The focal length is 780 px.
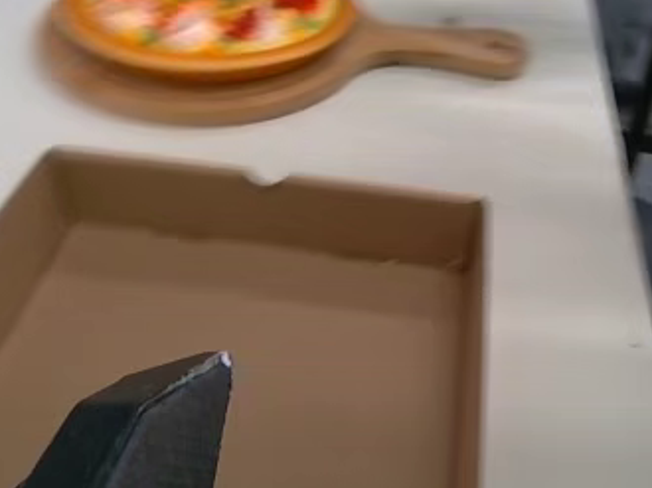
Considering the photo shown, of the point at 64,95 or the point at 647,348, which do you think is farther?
the point at 64,95

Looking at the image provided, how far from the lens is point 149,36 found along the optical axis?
0.444 metres

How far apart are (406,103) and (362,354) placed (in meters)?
0.193

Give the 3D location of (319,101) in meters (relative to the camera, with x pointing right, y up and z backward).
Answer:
(-0.002, 0.080, -0.453)

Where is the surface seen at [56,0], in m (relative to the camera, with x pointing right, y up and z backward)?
(-0.171, 0.156, -0.542)

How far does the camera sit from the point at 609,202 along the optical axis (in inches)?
15.16

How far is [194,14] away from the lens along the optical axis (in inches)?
17.84

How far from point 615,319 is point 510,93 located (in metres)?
0.182

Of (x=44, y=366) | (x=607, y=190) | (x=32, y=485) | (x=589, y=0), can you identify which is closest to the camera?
(x=32, y=485)

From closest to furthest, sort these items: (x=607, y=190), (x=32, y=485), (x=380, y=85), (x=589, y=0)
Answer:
(x=32, y=485) → (x=607, y=190) → (x=380, y=85) → (x=589, y=0)

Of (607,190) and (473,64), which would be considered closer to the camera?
(607,190)

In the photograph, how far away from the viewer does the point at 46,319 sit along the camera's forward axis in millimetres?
327

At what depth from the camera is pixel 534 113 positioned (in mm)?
445

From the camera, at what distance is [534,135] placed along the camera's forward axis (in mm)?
430

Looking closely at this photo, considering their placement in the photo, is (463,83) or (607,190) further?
(463,83)

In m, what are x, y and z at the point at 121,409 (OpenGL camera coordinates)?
(-0.019, -0.016, -0.076)

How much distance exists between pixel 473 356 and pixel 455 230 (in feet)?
0.218

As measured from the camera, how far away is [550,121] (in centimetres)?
44.0

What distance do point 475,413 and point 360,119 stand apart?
22.0 cm

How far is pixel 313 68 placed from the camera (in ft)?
1.515

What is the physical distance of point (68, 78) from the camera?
455 mm

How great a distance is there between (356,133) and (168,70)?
104mm
